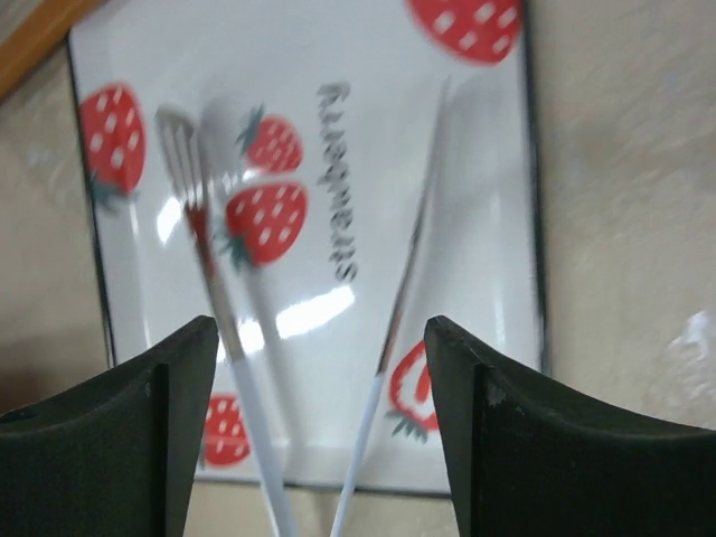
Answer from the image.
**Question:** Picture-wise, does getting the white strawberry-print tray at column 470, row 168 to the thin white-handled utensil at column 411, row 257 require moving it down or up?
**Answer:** Down.

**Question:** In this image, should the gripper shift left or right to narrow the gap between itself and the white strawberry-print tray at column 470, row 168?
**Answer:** Right.

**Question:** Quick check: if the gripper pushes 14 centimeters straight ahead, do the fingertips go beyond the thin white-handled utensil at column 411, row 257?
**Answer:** Yes.

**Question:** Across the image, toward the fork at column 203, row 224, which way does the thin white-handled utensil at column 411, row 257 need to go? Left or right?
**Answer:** Left.

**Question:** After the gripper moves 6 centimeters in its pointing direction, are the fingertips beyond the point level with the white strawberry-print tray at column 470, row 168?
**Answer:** No.

